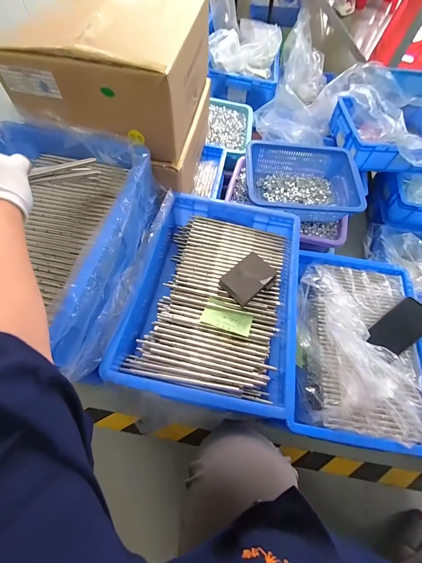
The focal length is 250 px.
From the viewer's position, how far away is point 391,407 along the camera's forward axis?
18.26 inches

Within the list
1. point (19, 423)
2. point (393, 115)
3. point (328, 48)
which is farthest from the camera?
point (328, 48)

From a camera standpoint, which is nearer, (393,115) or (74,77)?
(74,77)

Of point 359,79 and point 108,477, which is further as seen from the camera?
point 359,79

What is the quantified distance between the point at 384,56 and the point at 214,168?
1682 mm

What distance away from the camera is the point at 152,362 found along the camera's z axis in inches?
17.04

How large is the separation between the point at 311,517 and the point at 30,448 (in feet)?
0.776

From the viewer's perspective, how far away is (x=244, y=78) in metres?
1.015

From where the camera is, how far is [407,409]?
471 millimetres

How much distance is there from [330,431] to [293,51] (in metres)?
1.459

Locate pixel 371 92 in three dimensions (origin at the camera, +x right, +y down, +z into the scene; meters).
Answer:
(0.589, -0.694, 0.914)

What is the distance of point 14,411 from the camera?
14.6 centimetres

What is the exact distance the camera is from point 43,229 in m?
0.413

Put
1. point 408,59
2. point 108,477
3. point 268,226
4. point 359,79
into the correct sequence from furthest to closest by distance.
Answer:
point 408,59 > point 359,79 > point 108,477 > point 268,226

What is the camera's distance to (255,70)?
1.032 metres

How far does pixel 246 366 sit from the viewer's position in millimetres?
434

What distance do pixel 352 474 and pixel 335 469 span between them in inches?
1.75

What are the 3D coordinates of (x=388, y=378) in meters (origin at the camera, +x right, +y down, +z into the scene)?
(0.346, 0.190, 0.485)

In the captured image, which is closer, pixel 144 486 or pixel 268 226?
pixel 268 226

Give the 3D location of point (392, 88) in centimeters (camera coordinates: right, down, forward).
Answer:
(66.1, -70.2, 90.7)

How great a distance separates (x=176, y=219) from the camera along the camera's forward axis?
628 mm

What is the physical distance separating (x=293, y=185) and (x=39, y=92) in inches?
24.65

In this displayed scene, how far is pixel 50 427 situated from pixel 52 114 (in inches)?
20.57
